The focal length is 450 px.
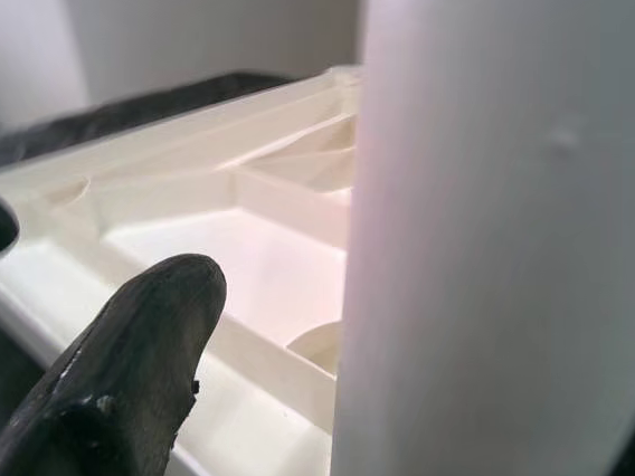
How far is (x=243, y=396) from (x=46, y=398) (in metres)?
0.093

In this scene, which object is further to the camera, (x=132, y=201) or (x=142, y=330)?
(x=132, y=201)

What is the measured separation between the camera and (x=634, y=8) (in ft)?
0.111

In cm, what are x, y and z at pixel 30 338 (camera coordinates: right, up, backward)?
(-11.4, -4.0, -18.0)

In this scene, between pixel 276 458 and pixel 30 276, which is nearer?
pixel 276 458

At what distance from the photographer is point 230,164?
305 millimetres

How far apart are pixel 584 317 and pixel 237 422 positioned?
4.54 inches

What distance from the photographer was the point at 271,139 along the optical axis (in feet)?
1.238

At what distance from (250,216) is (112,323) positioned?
0.220m

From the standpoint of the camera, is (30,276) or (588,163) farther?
(30,276)

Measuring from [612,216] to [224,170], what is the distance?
277mm

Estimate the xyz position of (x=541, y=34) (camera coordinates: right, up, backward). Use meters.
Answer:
(0.018, 0.016, -0.036)

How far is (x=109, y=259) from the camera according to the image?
0.205 m

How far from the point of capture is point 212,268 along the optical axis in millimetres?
93

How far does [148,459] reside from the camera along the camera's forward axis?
0.065m

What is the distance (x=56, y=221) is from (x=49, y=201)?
2.7cm

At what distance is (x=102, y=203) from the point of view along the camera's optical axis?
0.876 ft

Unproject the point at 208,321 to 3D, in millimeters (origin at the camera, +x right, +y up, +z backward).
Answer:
(-21, -16, -87)

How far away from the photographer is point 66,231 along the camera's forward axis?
0.227 m

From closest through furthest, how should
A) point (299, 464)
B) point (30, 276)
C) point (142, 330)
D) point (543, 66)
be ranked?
1. point (543, 66)
2. point (142, 330)
3. point (299, 464)
4. point (30, 276)

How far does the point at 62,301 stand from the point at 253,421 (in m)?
0.103

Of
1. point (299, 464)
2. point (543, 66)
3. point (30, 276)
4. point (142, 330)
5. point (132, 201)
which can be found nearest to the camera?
point (543, 66)

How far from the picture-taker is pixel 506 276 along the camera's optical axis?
0.045 meters
